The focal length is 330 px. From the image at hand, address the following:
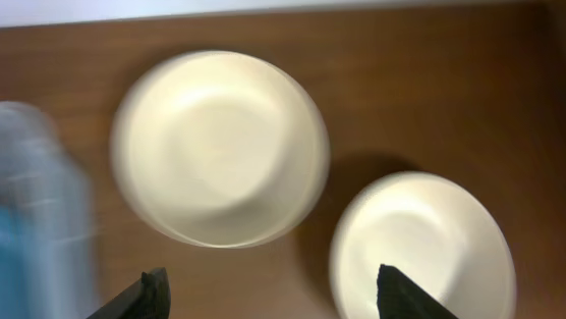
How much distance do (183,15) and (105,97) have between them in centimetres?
13.9

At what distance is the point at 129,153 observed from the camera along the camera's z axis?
324 millimetres

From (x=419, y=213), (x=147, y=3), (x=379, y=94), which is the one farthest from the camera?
(x=379, y=94)

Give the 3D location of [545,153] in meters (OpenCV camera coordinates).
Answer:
(0.358, -0.008, 0.468)

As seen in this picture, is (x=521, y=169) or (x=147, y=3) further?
(x=521, y=169)

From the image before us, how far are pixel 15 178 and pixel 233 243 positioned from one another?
0.233 meters

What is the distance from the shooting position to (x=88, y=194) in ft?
1.096

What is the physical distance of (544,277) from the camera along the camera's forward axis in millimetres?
423

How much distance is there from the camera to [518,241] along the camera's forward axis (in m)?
0.428

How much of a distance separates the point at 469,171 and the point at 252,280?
30.8 centimetres

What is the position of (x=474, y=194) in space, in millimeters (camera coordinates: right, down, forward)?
(244, 44, 431)

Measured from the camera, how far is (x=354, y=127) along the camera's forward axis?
41.9cm

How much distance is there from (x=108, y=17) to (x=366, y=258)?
413 mm

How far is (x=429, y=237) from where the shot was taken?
40.4cm

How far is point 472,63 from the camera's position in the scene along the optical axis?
48.0cm

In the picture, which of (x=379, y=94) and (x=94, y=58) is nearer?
(x=94, y=58)

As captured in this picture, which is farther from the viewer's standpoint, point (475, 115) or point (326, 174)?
point (475, 115)

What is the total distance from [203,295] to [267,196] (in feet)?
0.411

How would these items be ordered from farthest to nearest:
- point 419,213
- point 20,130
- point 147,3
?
point 419,213
point 147,3
point 20,130

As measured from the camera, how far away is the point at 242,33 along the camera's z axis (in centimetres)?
41.8

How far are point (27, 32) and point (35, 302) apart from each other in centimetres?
29.6

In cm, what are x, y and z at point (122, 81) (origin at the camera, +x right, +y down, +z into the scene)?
(-18.6, -9.1, 37.4)

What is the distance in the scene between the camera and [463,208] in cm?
39.3
